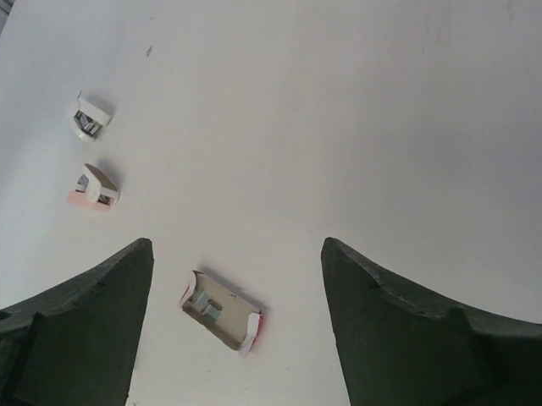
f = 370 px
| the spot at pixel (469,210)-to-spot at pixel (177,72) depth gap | 6.7 in. |
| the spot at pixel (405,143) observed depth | 11.5 in. |
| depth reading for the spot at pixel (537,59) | 10.7 in. |
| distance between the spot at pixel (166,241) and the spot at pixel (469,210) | 10.3 in. |
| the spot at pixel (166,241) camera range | 14.1 in. |
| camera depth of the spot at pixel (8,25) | 27.3 in. |
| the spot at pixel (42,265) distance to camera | 16.8 in. |
